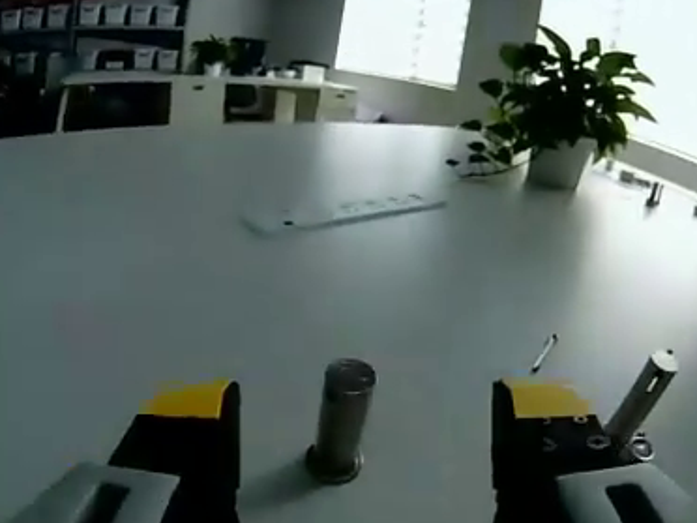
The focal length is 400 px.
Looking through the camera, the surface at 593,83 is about 27 inches away.
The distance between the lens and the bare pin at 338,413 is 6 inches.
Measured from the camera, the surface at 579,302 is 13 inches away.
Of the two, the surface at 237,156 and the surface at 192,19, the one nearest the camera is the surface at 237,156.
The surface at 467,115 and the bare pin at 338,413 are 121 inches apart.
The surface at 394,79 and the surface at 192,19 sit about 121 inches from each other.
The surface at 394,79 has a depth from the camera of 135 inches.
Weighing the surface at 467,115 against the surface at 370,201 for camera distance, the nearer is the surface at 370,201.
